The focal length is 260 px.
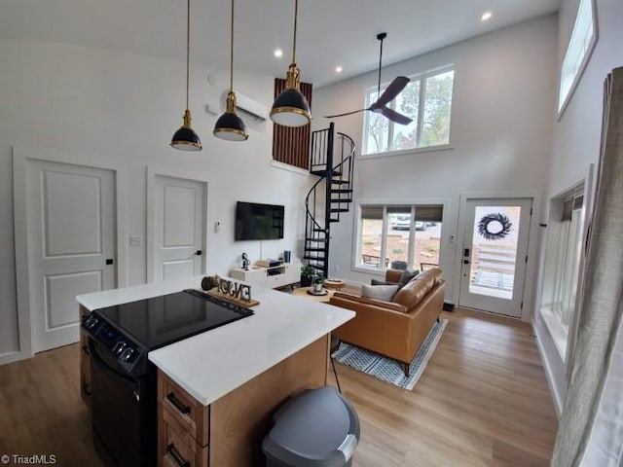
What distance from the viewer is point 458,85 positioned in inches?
187

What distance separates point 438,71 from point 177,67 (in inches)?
178

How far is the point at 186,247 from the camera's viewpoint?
3.93m

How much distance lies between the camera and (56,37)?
2541mm

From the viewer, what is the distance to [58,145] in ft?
8.91

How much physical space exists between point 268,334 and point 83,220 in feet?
9.60

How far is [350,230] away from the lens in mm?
6129

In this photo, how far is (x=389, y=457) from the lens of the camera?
1704 mm

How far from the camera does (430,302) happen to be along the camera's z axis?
10.1ft

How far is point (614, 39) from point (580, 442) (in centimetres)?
233

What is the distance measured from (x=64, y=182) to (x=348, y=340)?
3479 millimetres

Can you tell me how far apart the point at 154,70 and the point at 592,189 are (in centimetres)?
459

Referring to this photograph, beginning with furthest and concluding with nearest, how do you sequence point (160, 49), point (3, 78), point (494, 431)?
point (160, 49), point (3, 78), point (494, 431)

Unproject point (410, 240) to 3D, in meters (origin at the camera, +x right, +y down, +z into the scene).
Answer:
(2.02, 0.15, 5.40)

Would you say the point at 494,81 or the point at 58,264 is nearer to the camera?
the point at 58,264

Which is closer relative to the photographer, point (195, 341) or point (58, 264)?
point (195, 341)

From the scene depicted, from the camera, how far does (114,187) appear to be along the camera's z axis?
3127 mm

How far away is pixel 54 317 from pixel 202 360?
2.99 metres

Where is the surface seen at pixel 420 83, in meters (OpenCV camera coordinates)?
(2.14, -2.96, 5.19)

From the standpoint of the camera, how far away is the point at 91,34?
2.62 meters

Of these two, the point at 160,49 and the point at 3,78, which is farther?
the point at 160,49

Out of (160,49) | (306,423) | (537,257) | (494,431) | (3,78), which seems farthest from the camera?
(537,257)

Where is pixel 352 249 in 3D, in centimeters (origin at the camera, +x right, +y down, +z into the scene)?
(96, 37, 611)
